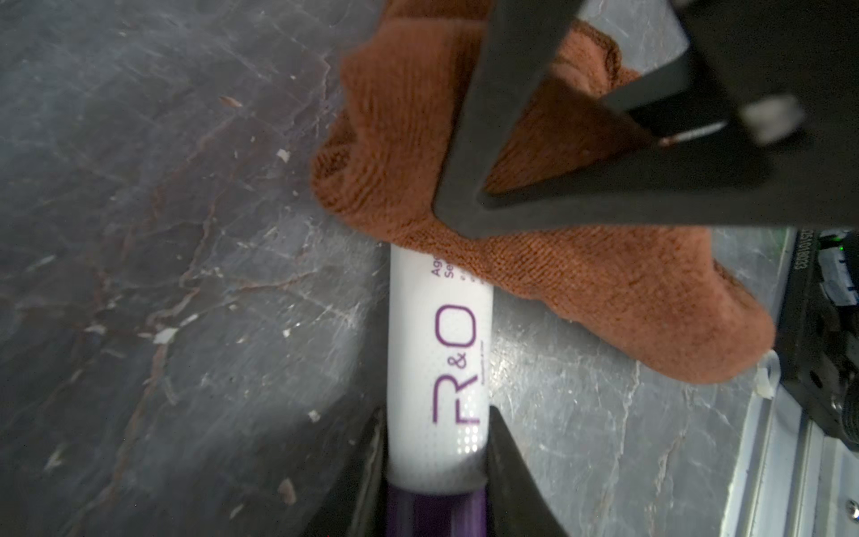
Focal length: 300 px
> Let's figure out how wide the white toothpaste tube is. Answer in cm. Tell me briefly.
It's about 2.7cm across.
